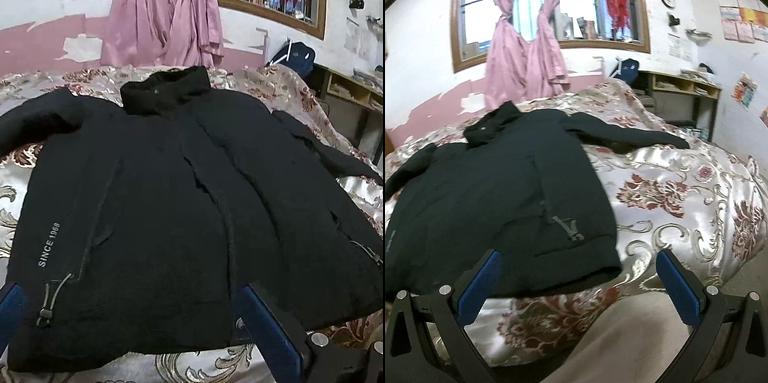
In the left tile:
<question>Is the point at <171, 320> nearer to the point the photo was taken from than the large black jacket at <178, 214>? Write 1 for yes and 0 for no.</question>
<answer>1</answer>
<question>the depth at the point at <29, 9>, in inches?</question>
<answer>36.9 inches</answer>
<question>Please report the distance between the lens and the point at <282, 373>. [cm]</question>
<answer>6.8 centimeters</answer>
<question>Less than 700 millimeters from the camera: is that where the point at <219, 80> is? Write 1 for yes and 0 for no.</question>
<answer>0</answer>
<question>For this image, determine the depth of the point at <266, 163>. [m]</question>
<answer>0.384 meters</answer>
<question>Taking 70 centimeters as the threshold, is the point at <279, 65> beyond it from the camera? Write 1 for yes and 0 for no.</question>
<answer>1</answer>
